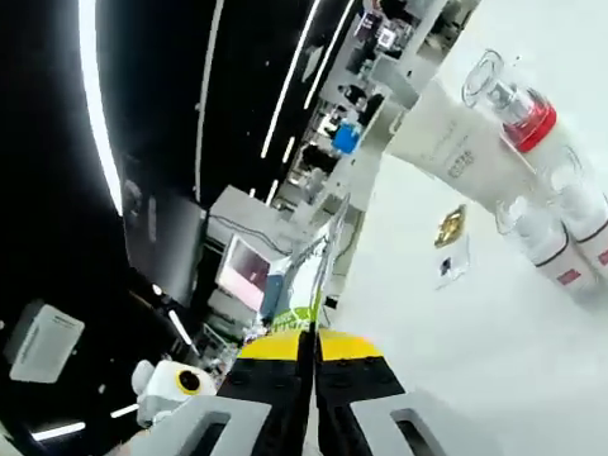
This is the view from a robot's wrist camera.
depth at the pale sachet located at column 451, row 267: 32.8 cm
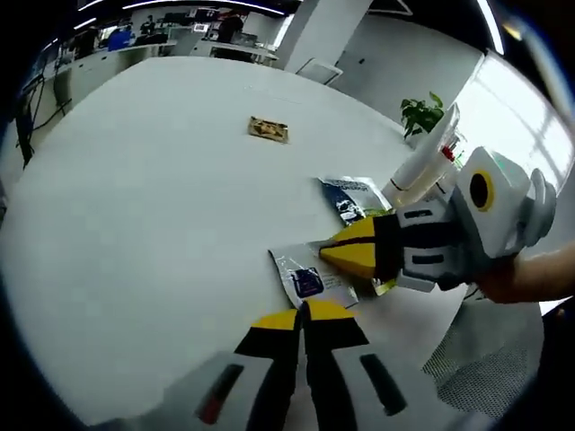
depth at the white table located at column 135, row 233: 10.6 cm
